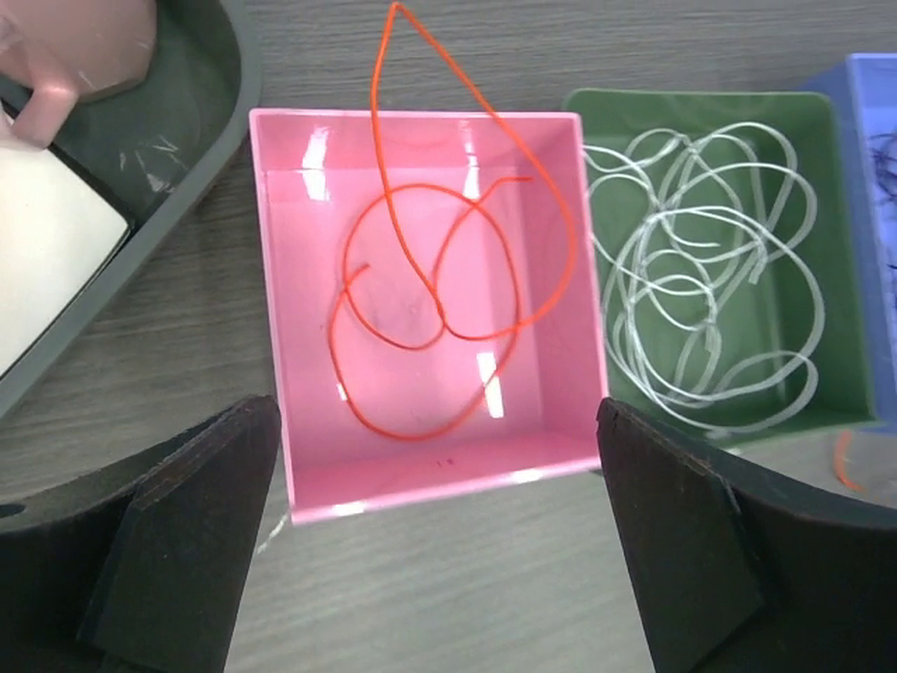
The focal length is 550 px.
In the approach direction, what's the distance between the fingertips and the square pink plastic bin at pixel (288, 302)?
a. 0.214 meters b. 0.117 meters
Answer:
b
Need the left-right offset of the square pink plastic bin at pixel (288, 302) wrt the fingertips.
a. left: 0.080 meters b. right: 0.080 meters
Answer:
a
